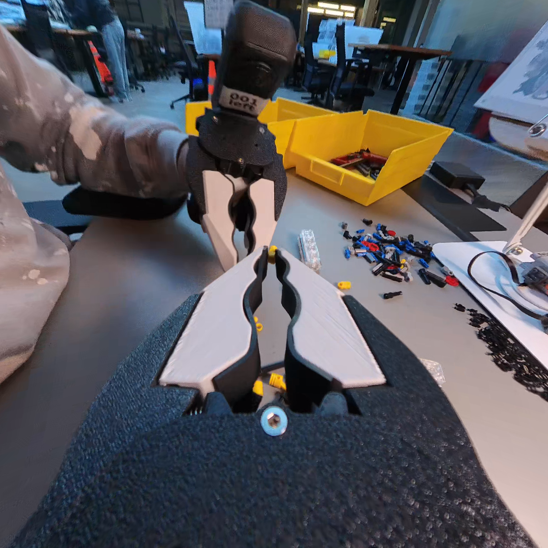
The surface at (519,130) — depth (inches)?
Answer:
9.9 in
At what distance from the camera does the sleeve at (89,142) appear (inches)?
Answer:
10.8 in
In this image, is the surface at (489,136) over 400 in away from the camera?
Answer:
no
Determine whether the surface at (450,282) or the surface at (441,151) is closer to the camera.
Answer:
the surface at (450,282)
